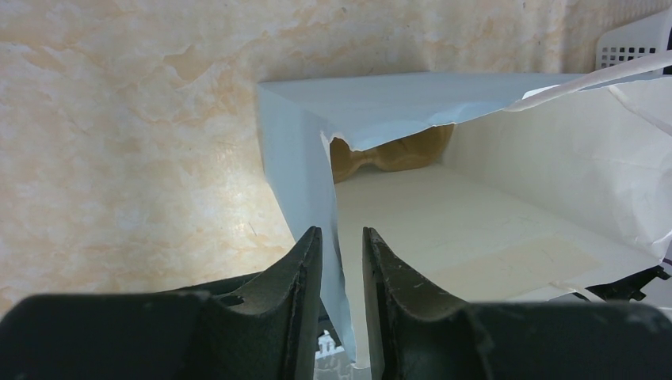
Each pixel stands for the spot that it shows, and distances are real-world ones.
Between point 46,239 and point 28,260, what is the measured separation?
0.03 m

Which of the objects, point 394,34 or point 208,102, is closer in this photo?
point 208,102

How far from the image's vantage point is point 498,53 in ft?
1.43

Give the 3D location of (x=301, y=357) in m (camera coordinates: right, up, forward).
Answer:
(-0.010, -0.044, 0.089)

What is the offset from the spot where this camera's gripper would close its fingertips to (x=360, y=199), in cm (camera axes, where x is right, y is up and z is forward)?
(1.9, 0.9, 20.6)

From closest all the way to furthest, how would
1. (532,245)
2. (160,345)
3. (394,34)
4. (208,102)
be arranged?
(160,345) → (532,245) → (208,102) → (394,34)

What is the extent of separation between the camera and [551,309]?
0.106ft

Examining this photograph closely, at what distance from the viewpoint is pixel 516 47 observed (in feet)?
1.45

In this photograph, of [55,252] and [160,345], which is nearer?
[160,345]

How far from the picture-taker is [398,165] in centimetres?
41.8

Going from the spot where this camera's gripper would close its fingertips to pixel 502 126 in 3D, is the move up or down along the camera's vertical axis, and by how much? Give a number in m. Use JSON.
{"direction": "up", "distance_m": 0.079}

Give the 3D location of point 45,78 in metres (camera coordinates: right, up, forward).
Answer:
(-0.256, 0.096, 0.292)

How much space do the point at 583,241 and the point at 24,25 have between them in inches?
18.28

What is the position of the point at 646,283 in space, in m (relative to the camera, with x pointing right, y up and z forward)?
(0.403, -0.124, 0.448)

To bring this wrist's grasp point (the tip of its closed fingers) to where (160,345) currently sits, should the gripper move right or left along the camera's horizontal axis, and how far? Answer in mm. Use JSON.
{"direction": "left", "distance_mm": 16}

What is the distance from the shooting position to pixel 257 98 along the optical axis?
1.169 ft

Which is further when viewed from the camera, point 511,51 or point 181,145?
point 511,51

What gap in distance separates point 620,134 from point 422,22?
0.25 metres

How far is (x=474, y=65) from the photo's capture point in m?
0.43

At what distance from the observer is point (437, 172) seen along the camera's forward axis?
15.89 inches

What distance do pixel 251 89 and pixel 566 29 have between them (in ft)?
1.41

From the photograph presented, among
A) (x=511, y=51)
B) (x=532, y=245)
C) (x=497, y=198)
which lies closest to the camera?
(x=532, y=245)

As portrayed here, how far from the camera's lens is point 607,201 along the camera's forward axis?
236 millimetres

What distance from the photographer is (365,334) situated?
17.0 centimetres

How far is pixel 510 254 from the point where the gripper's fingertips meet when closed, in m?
0.15

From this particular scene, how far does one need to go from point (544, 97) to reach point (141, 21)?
1.071ft

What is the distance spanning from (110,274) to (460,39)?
480mm
